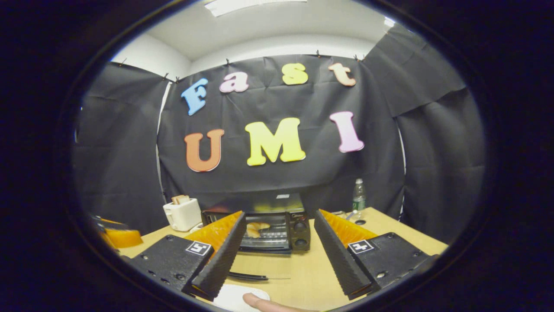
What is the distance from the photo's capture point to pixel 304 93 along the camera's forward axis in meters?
0.88

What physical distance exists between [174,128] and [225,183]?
27.15 inches

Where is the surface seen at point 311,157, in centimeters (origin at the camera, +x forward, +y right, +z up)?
(82.4, 20.2, 1.5)

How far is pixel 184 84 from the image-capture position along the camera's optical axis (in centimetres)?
91.0

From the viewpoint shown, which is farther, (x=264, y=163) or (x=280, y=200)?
(x=264, y=163)

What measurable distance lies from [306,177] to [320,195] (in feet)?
0.50

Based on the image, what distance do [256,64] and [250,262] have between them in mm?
1431

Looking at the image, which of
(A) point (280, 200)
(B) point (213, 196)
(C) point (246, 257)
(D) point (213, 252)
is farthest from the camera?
(B) point (213, 196)

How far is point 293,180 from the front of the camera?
32.17 inches

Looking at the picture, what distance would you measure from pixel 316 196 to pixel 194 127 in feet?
3.32

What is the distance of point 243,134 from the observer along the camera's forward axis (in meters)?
0.87

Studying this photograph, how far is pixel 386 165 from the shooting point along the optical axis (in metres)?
0.75

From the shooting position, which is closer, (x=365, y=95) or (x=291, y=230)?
(x=291, y=230)

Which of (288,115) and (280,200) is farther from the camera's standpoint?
(288,115)

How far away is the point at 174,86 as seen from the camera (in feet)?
2.98

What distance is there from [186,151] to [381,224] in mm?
1273

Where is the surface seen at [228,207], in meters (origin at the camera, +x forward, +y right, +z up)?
(0.436, -0.172, -0.191)

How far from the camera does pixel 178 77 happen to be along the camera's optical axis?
0.91 meters

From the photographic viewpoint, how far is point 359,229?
0.09m

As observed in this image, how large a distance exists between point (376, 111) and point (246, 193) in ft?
3.74

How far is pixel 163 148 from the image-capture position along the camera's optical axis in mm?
844

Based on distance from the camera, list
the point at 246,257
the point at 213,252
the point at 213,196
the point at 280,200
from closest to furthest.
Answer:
the point at 213,252 < the point at 246,257 < the point at 280,200 < the point at 213,196

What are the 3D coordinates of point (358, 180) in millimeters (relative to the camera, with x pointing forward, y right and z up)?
(582, 384, -115)
